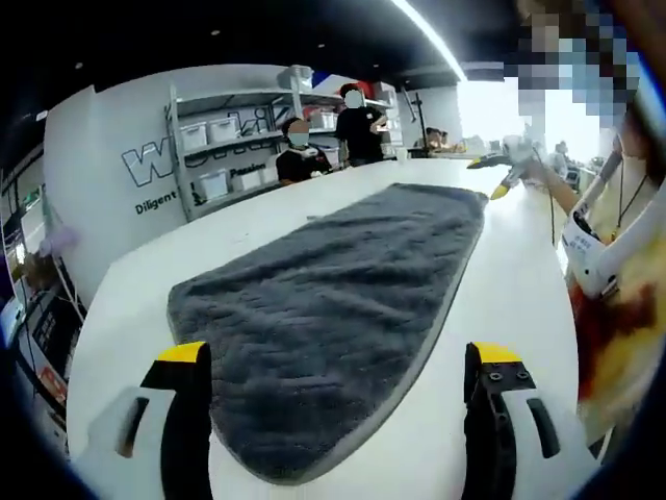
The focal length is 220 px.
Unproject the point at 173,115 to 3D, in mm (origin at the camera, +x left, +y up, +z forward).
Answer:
(1449, 1194, 1274)

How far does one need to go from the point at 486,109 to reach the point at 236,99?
5.246 m

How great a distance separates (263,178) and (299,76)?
150.3cm

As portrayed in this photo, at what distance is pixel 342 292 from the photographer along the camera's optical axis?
0.225 m

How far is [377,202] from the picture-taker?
20.66 inches

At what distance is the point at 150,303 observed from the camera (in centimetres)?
26.6

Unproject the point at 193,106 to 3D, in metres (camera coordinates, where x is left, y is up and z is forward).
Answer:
(1.503, 1.497, 1.580)

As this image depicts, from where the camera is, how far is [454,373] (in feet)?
0.403

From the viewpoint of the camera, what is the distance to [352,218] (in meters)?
0.433

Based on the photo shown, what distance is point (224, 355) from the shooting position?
0.162 meters

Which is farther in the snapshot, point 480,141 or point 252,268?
point 480,141

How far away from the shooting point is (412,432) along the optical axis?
9.2 centimetres

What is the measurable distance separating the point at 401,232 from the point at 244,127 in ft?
9.729

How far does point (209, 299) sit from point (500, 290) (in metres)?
0.339

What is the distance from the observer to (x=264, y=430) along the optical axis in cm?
10.2

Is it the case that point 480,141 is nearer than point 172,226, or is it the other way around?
point 172,226

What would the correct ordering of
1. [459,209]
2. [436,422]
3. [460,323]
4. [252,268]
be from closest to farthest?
[436,422], [460,323], [252,268], [459,209]

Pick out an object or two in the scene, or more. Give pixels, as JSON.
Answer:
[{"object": "ceiling strip light", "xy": [432, 40]}]
